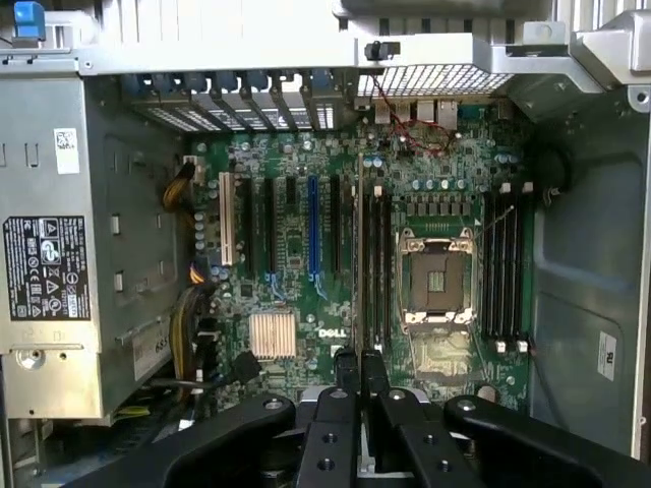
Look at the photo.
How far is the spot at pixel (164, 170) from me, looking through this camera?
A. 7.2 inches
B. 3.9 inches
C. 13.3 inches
C.
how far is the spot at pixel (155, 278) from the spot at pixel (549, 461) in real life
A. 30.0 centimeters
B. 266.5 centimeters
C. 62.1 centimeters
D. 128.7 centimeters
A.
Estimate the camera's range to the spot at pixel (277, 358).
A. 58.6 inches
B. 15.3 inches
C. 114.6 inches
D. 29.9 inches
B.
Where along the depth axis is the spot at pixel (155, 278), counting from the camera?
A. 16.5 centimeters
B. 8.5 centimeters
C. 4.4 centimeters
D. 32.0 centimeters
D.
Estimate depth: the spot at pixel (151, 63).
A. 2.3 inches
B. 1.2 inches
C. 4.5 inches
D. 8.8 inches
D.
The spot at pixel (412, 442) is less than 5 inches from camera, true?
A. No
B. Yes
B.
